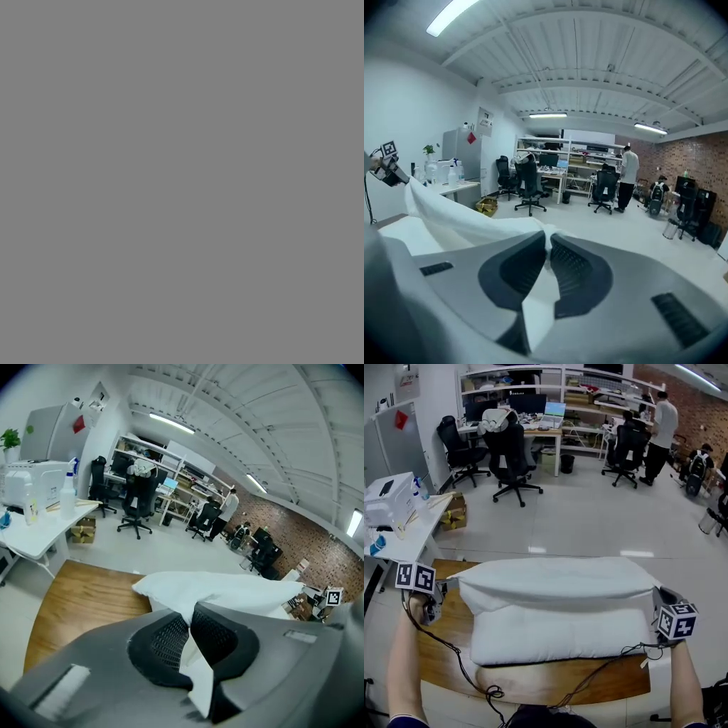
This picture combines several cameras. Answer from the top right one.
**Question:** Which is further into the scene, point [571, 158] or point [456, 153]?
**Answer:** point [571, 158]

**Question:** Say the depth of point [559, 175]. (Unit: feet) No need to be exact.
**Answer:** 9

**Question:** I'm checking: point [523, 205] further than 4 feet from the camera?
**Answer:** yep

**Question:** Say the depth of point [493, 109]. (Unit: feet) No need to be exact.
**Answer:** 7

